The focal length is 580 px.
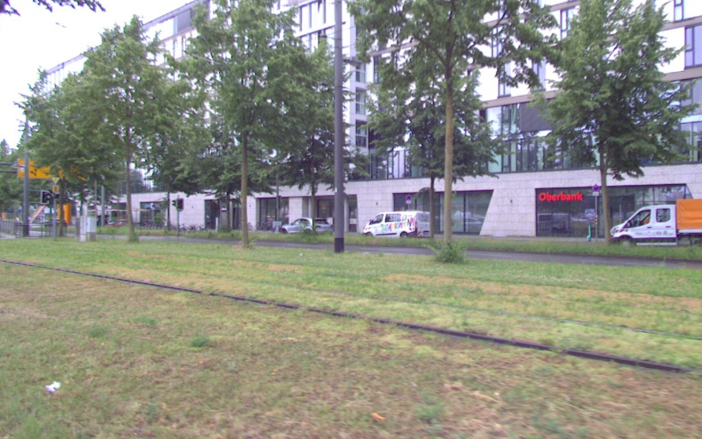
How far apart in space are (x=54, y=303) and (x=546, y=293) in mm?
8243

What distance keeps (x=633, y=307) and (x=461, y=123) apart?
25.4 m

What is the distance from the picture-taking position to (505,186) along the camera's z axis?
42.8 meters

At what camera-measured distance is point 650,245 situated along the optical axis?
2527 centimetres

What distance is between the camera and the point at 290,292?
10197mm

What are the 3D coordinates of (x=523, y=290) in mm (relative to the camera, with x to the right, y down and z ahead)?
(3079, 1227, 10097)

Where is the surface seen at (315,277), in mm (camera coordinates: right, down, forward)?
(-768, 1251, 13103)

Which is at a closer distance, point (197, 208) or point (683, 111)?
point (683, 111)

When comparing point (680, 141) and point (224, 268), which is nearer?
point (224, 268)

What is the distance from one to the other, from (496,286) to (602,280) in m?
2.65

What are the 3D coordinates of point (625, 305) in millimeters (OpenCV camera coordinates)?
(4118, 1243, 8356)

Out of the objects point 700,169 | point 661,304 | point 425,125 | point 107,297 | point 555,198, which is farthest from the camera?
point 555,198

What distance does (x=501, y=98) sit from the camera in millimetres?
42965

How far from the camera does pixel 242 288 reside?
35.5ft

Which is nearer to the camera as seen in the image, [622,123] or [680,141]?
[680,141]

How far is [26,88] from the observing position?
3723cm

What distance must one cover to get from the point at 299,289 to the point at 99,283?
4.71 m

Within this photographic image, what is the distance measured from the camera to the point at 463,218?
46400 mm

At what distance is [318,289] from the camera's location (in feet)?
35.5

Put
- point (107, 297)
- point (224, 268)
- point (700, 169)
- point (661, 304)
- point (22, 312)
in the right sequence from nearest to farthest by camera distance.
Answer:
1. point (661, 304)
2. point (22, 312)
3. point (107, 297)
4. point (224, 268)
5. point (700, 169)

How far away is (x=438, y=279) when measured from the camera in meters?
12.2

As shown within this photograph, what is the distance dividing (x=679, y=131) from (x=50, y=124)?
34.5 m

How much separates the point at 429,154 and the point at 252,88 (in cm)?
1261
